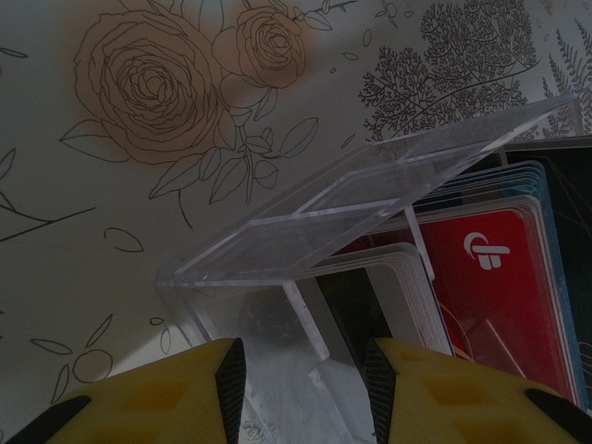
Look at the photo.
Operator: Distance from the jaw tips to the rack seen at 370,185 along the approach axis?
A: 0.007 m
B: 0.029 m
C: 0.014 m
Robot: B
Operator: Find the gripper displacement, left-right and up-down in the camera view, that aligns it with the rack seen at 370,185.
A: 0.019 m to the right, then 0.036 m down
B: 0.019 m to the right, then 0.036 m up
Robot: B
